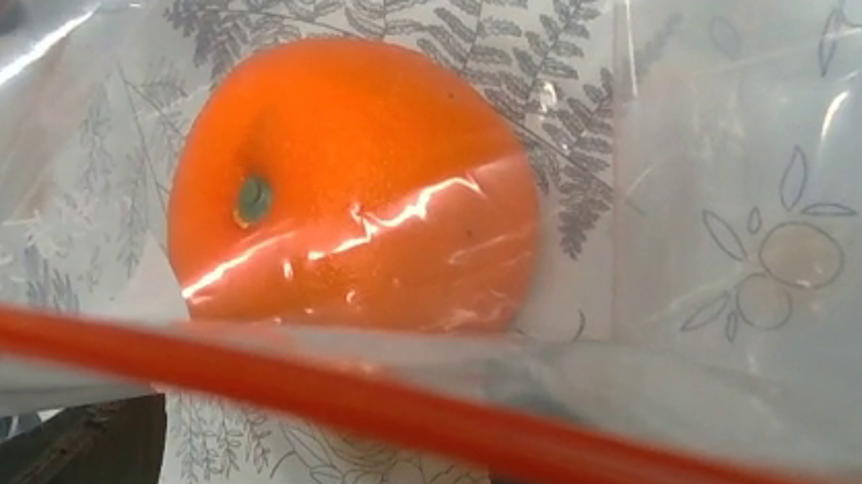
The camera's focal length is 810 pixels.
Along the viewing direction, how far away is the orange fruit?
Maybe 5.3 in.
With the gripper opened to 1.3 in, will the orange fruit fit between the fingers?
no
